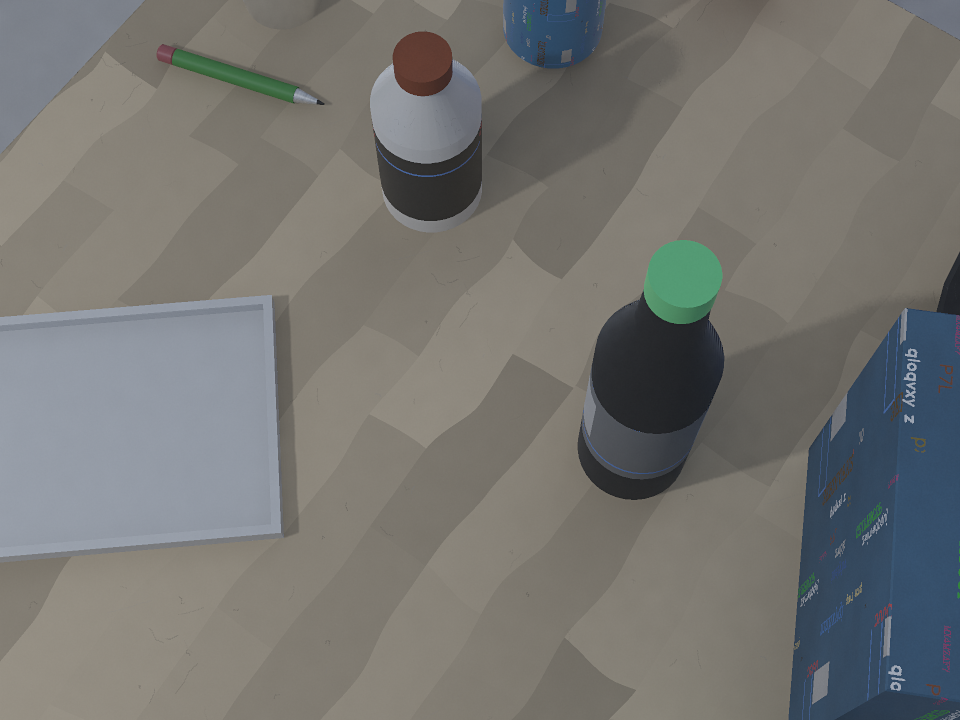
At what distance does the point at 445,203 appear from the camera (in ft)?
2.679

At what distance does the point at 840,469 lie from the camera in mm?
703

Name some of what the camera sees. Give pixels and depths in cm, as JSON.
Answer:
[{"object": "pen", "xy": [234, 75], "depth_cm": 87.6}]

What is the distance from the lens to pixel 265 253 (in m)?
0.844

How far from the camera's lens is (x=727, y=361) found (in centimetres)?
81.8

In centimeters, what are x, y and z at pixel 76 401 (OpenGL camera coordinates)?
(-22.5, -2.3, -80.8)

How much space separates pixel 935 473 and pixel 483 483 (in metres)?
0.276

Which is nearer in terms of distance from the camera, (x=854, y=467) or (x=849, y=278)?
(x=854, y=467)

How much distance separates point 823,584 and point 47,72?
1.564 meters

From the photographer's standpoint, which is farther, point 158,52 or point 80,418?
point 158,52

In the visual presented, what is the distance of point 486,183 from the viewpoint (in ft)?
2.820

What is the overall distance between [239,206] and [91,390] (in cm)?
13.9

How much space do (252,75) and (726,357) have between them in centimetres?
32.9

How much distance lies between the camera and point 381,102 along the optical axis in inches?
29.79

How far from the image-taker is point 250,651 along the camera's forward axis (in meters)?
0.761

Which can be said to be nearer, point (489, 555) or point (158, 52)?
point (489, 555)

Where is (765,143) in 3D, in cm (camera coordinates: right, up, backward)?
(17.1, 13.0, -86.8)

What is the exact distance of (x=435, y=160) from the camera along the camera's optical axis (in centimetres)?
76.9
